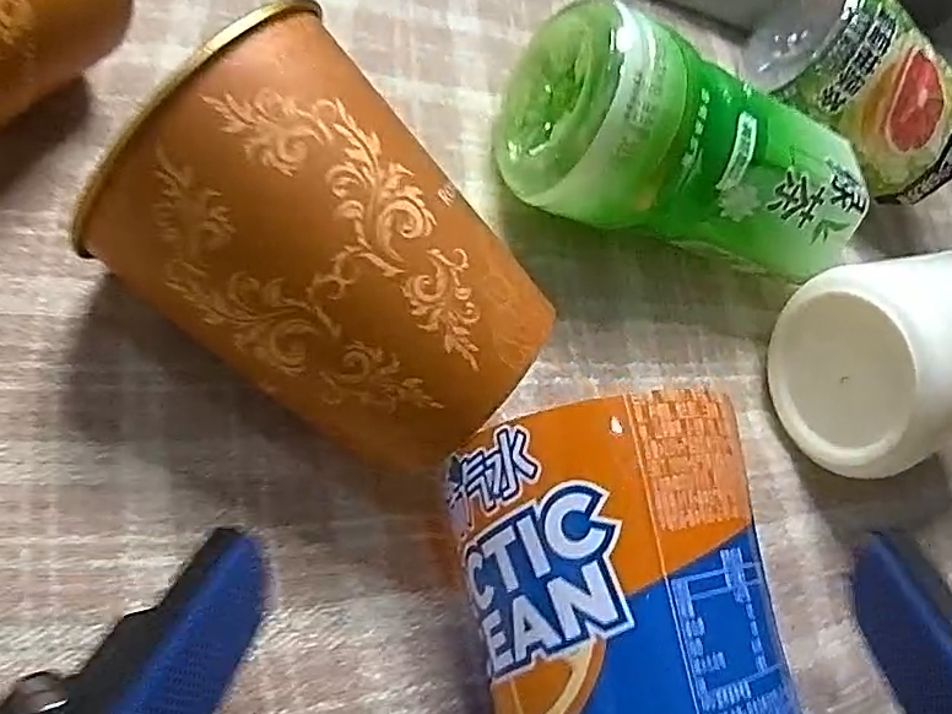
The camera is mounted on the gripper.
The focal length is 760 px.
Suppose a toss meant for the patterned orange cup seen at column 265, row 200 hit the white cup seen at column 892, row 355 instead. Did it go wide to the right or left of the target, as seen by the camera?
a) right
b) left
a
Which piece, right or left, would the white cup seen at column 892, row 355 land in if the picture were sliced top to bottom at a point between the patterned orange cup seen at column 265, row 200 and the white cup seen at column 892, row 355?
a) right
b) left
a
If the gripper always grabs whichever remaining object is closest to the camera, would it grab the white cup seen at column 892, row 355 earlier than the patterned orange cup seen at column 265, row 200?
a) no
b) yes
a
Is it correct to say that the white cup seen at column 892, row 355 sits nearer to the camera than the patterned orange cup seen at column 265, row 200?
a) yes
b) no
b
